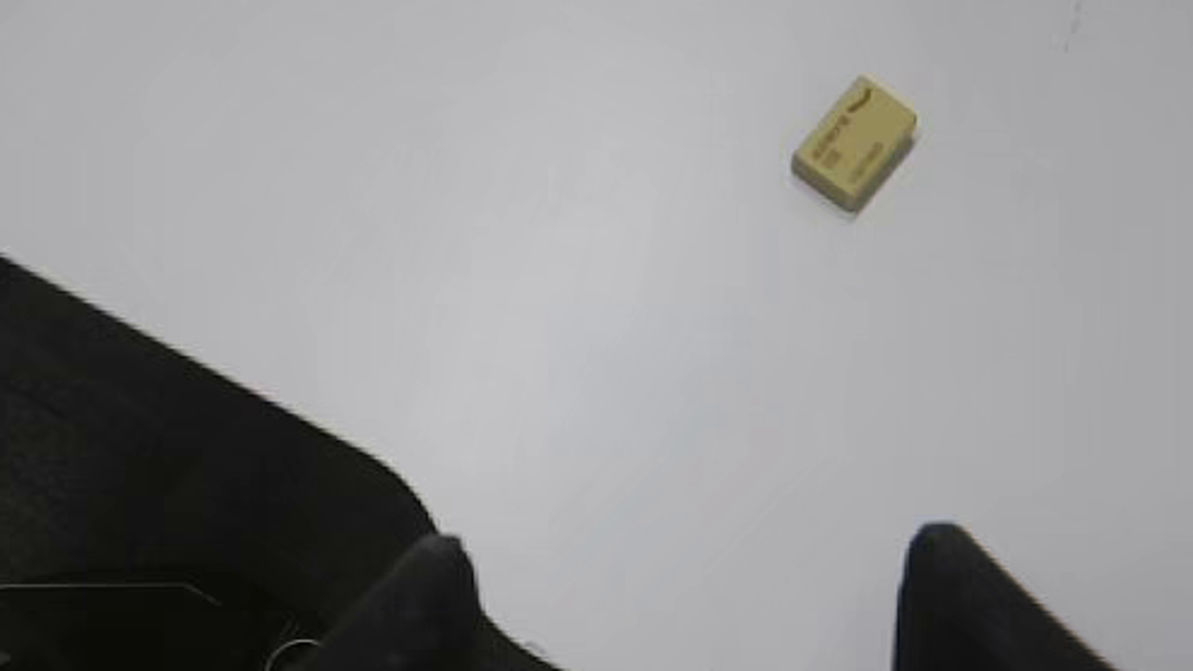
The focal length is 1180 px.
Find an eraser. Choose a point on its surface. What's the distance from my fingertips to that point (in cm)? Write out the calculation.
Where the fingertips would meet: at (695, 622), depth: about 12.1 cm
Eraser: at (864, 135), depth: about 33.1 cm
Forward = object depth - fingertip depth = 33.1 - 12.1 = 21.0 cm
Right of the fingertips: about 4.5 cm
Down from the fingertips: about -9.2 cm
Distance = sqrt(forward^2 + right^2 + down^2) = sqrt(21.0^2 + 4.5^2 + (-9.2)^2) = 23.4 cm
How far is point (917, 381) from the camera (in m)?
0.32
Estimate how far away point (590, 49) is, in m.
0.35
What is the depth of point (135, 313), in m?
0.33
